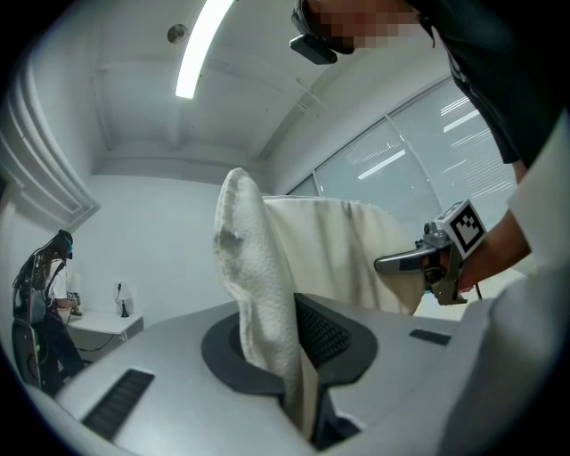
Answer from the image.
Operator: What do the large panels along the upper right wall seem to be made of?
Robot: They seem to be made of glass, since they show reflections of lights.
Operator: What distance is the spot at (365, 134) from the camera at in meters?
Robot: 1.34 m
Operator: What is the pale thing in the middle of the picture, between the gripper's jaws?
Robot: It is a piece of cream-white, textured fabric.
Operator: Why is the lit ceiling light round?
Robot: It isn't round; it's a long strip.
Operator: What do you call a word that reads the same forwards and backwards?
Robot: A palindrome.
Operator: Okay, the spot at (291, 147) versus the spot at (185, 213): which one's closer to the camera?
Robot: the spot at (185, 213)
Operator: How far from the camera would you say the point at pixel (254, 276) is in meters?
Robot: 0.08 m
